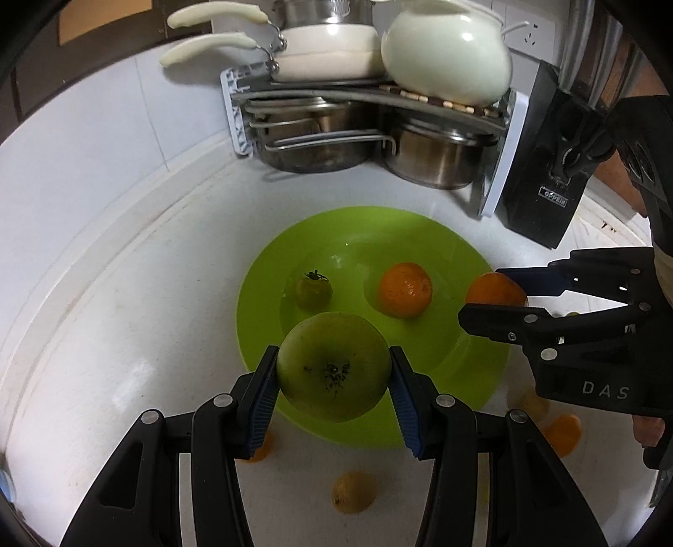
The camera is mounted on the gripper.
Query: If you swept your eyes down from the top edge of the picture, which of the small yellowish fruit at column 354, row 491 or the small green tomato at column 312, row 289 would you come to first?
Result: The small green tomato.
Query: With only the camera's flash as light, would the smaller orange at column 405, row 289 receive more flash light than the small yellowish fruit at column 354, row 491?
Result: No.
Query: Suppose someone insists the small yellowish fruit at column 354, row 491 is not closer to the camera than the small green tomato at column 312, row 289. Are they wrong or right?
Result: Wrong.
